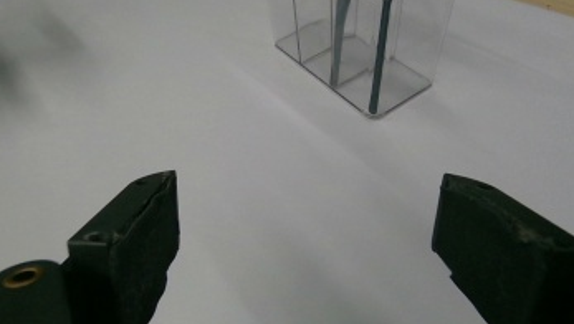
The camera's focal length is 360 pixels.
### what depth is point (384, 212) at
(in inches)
8.0

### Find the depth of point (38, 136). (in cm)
28.8

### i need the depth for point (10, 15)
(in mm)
436

